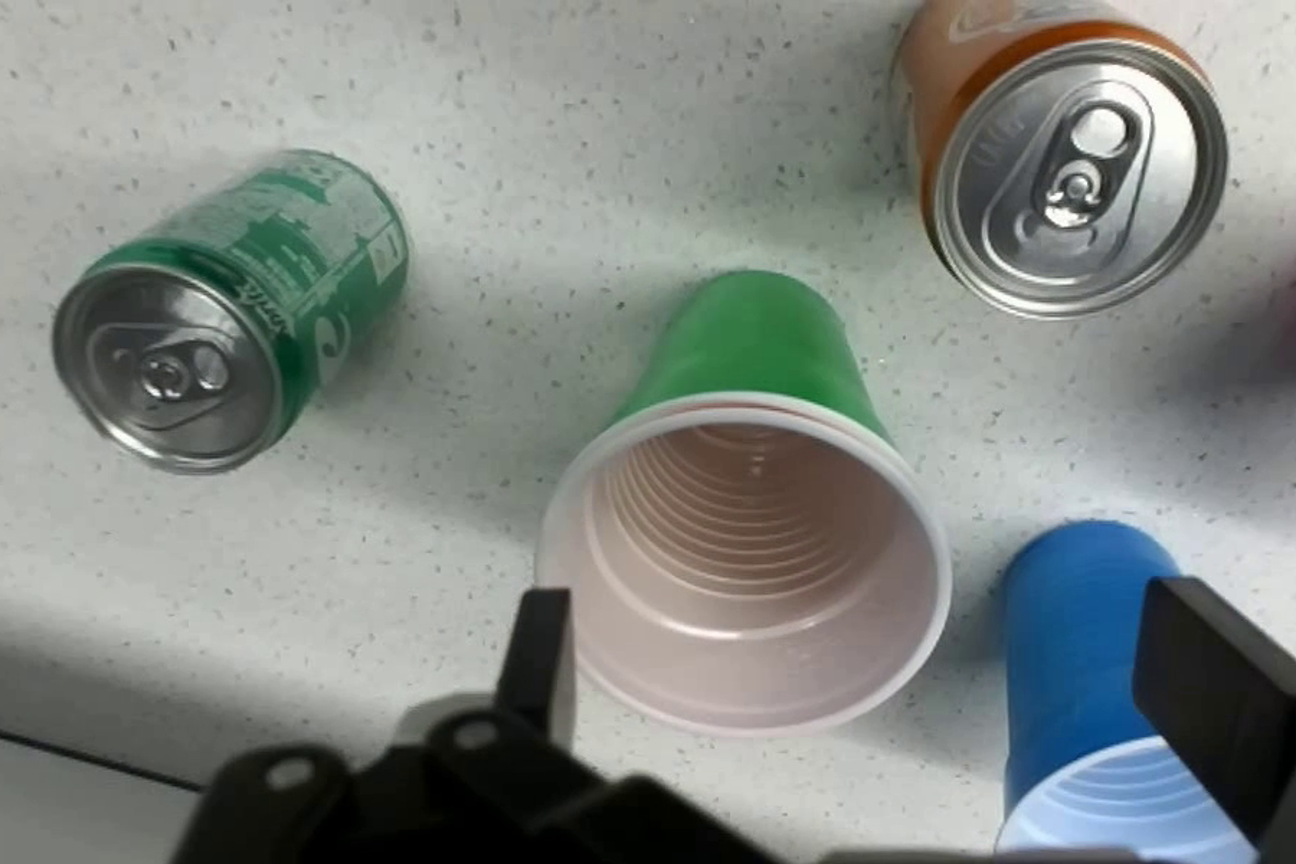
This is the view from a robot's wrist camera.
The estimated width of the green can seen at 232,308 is 2 inches.
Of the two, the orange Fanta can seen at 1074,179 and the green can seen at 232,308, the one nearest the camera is the orange Fanta can.
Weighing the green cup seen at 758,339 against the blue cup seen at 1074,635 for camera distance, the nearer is the green cup.
